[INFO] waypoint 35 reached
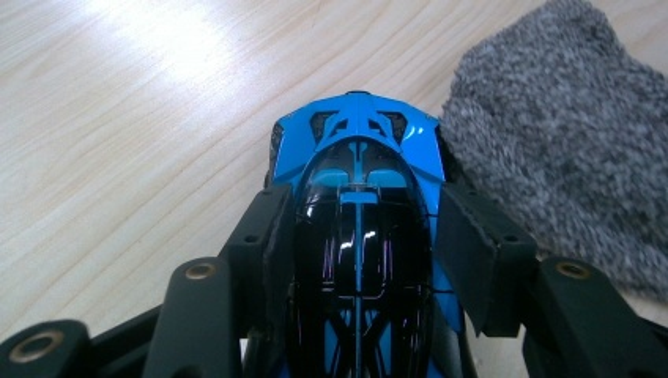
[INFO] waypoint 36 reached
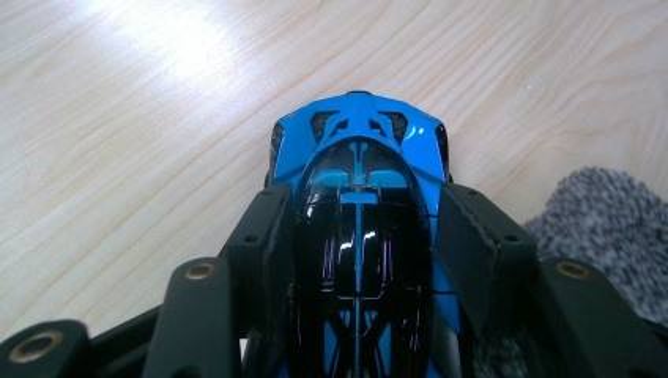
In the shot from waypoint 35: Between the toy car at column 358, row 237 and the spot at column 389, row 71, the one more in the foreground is the toy car at column 358, row 237.
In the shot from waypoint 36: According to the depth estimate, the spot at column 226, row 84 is 0.178 m from the camera.
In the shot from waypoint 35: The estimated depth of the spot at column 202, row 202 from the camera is 0.147 m.
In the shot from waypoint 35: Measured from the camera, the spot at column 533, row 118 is 0.131 m away.
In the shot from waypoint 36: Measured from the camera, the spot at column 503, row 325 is 0.071 m away.
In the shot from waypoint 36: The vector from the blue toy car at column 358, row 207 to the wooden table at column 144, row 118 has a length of 0.136 m.
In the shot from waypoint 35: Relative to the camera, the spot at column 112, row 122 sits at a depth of 0.170 m.
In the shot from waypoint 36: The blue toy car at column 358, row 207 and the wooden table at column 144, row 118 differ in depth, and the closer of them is the blue toy car.
